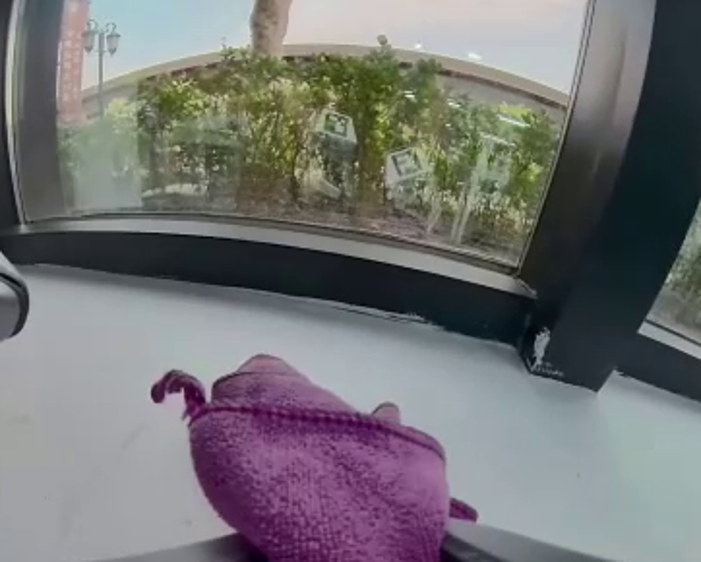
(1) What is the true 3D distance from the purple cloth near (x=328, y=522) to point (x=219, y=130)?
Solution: I get 16.2 inches.
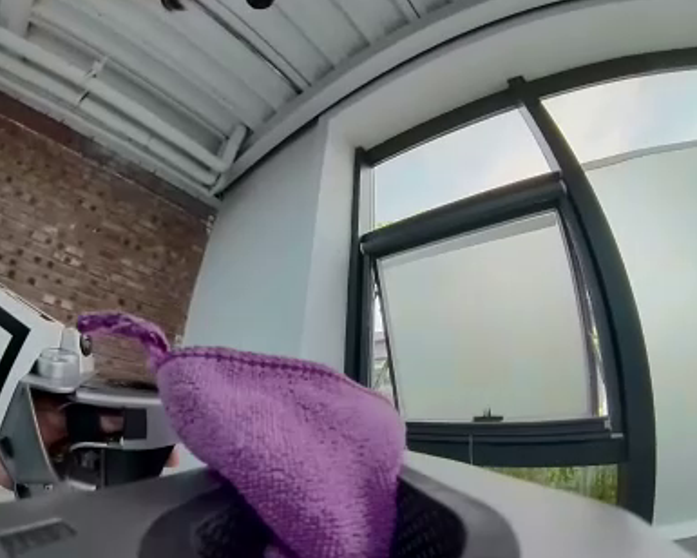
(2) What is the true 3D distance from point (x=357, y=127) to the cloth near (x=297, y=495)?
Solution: I get 65.3 inches.
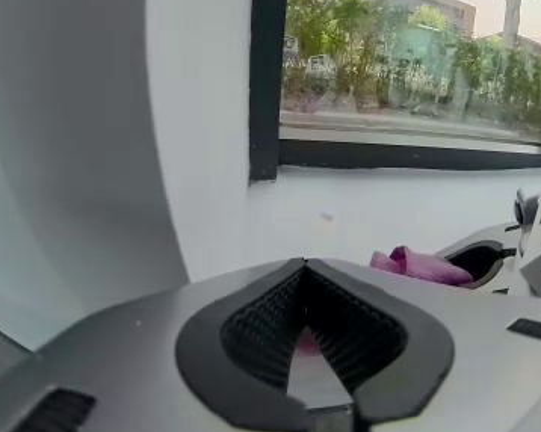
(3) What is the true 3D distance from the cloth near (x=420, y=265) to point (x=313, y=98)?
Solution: I get 14.8 inches.
